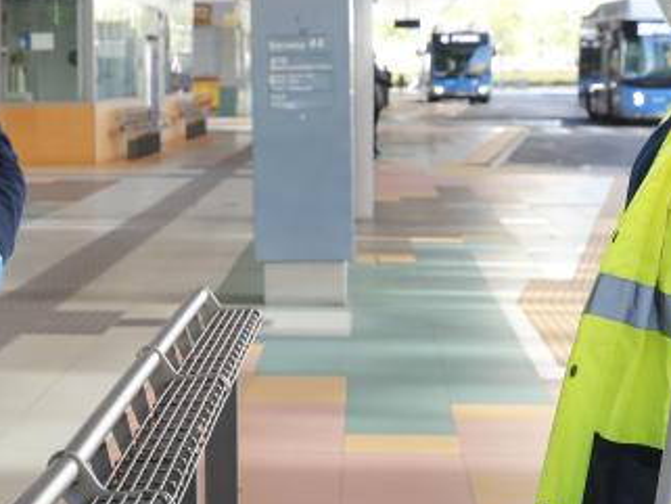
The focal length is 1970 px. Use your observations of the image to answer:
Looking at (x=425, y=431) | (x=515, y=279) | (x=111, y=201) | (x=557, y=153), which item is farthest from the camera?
(x=557, y=153)

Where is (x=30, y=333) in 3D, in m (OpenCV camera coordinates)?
(-1.52, 0.41, 9.75)

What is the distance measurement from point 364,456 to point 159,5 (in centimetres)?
2615

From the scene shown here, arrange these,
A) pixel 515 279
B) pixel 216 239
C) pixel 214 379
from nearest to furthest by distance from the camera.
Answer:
pixel 214 379 < pixel 515 279 < pixel 216 239

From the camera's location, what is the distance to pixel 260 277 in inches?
481

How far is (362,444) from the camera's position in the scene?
6.94m

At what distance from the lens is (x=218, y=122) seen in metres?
46.3

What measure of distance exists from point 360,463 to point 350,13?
4674 mm

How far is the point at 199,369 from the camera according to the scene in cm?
406

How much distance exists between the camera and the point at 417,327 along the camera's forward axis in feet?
33.2

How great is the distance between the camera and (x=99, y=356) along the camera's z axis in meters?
8.98

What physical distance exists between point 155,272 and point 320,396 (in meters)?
4.71

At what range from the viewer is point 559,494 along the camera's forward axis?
8.28ft

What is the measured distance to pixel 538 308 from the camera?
10928 mm

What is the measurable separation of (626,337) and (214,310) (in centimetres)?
257

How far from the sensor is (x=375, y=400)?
7873 millimetres

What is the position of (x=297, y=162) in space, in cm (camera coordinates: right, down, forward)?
(-20, -49, 1070)

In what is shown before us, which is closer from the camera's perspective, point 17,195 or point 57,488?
point 57,488

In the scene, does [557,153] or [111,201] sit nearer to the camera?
[111,201]

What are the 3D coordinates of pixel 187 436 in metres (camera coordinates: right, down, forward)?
(-0.25, 0.31, 3.34)

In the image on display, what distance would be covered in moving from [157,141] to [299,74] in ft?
60.0

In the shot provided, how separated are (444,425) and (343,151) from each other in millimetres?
3529

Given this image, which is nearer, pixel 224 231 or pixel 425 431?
pixel 425 431
